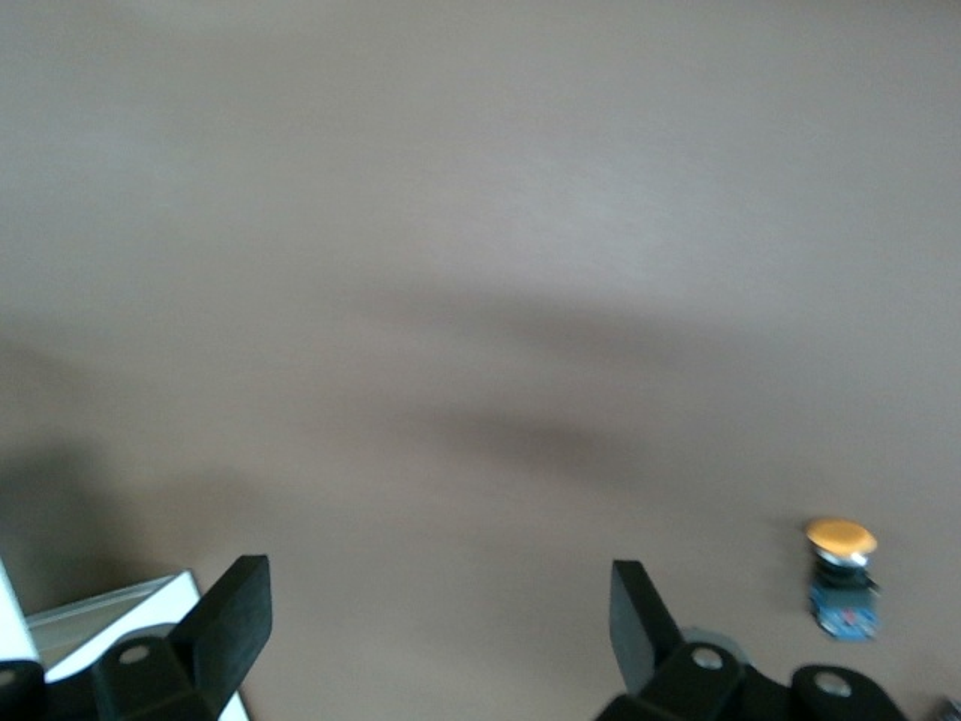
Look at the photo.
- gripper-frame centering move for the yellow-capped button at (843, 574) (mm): right by 270 / down by 120
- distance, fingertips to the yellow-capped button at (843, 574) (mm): 376
